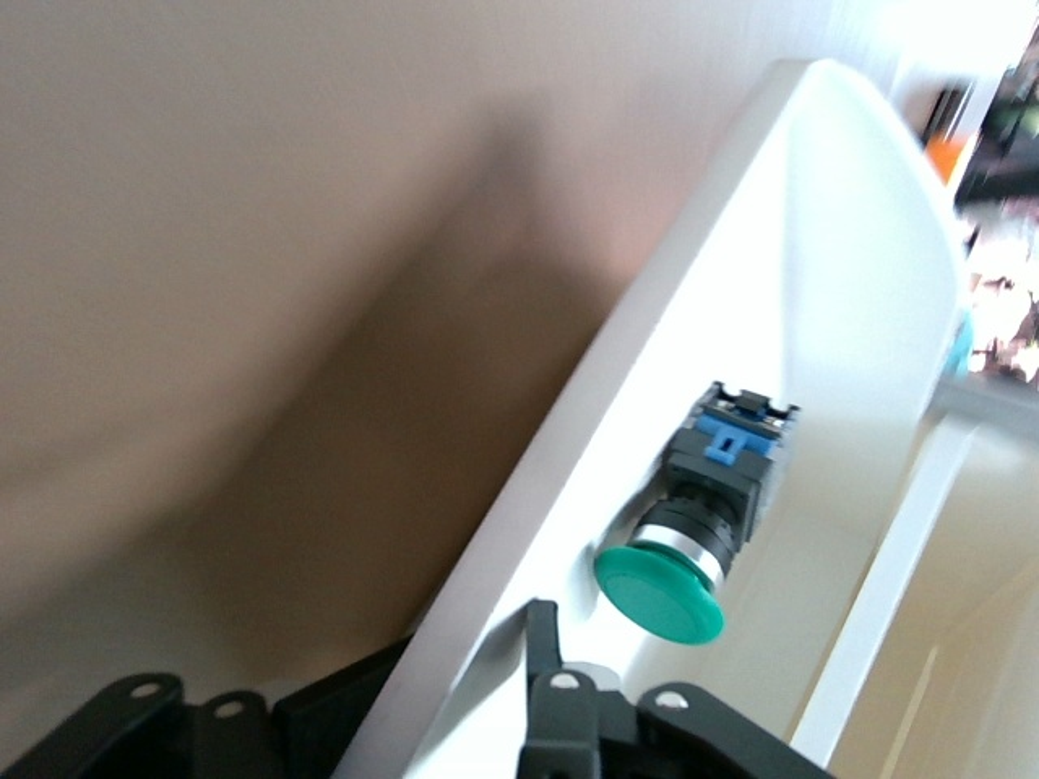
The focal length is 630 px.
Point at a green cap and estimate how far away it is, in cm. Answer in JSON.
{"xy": [658, 591], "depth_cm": 18.0}
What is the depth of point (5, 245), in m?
0.114
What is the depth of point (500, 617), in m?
0.132
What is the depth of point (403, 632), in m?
0.273
